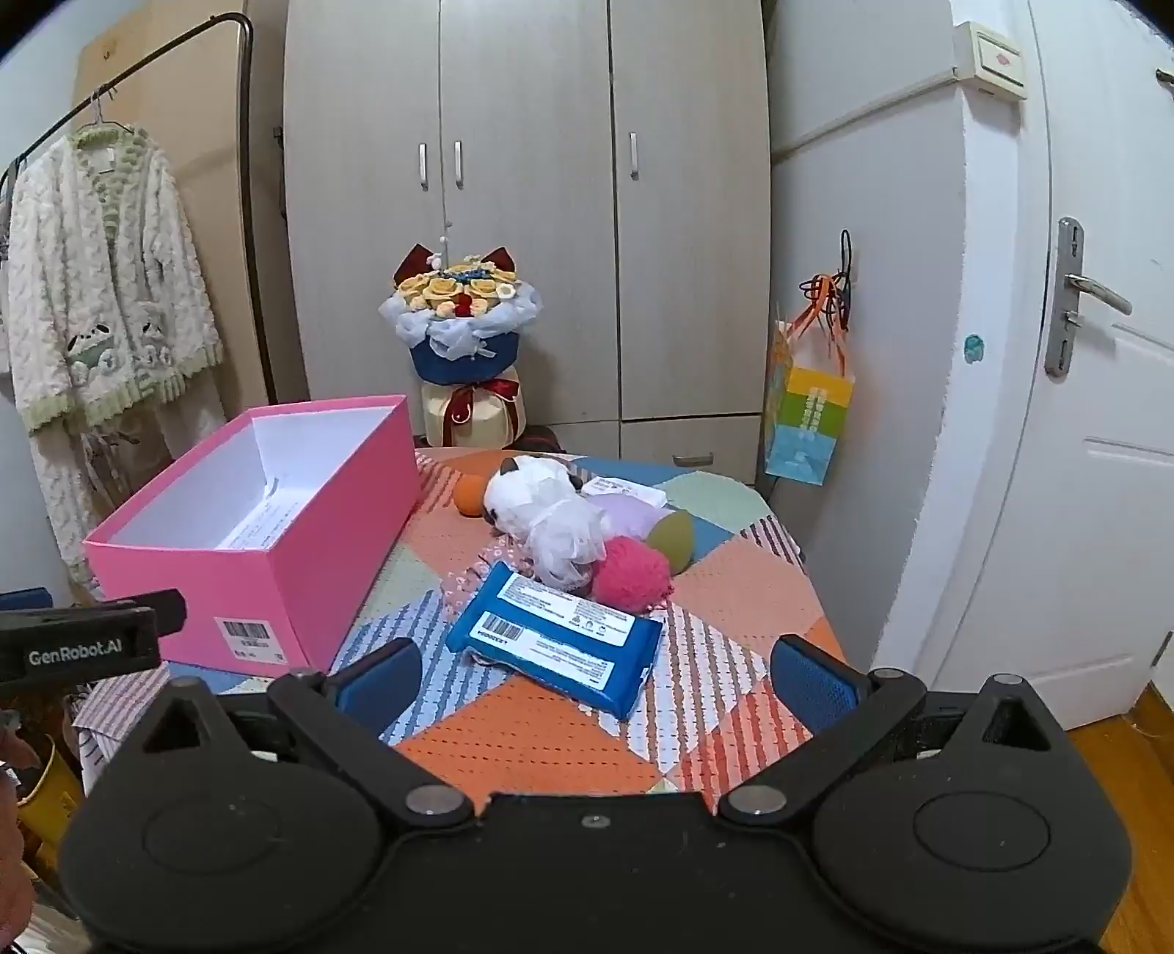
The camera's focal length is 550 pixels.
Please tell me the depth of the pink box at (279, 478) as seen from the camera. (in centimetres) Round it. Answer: About 56 centimetres from the camera.
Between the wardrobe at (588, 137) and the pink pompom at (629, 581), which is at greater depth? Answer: the wardrobe
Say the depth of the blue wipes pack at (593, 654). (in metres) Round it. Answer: Estimated at 0.33 metres.
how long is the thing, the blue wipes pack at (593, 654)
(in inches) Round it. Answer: It comes to about 5 inches.
